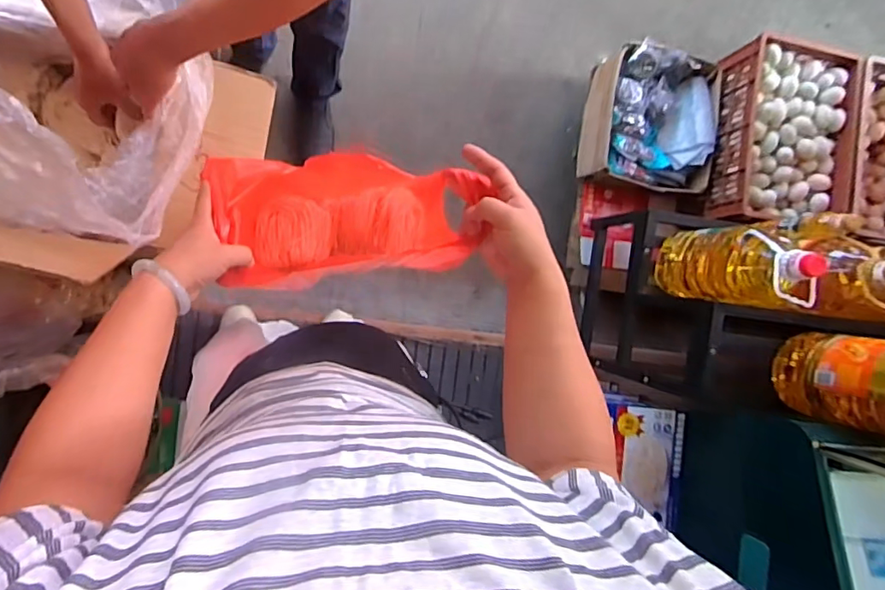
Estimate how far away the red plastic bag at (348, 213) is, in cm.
70.0
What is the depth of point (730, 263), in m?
1.01
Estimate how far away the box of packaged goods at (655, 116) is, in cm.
144.2
